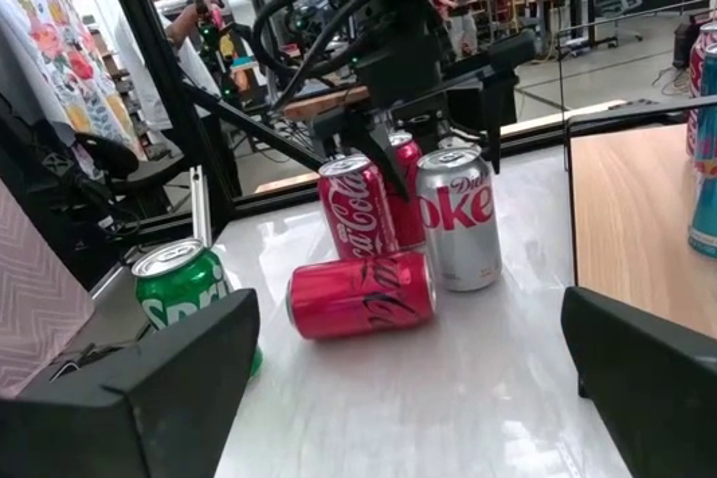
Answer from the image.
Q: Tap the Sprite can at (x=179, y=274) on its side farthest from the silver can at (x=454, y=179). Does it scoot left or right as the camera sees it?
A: right
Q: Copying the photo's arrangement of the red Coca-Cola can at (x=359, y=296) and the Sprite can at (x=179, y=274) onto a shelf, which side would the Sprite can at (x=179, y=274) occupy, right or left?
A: left
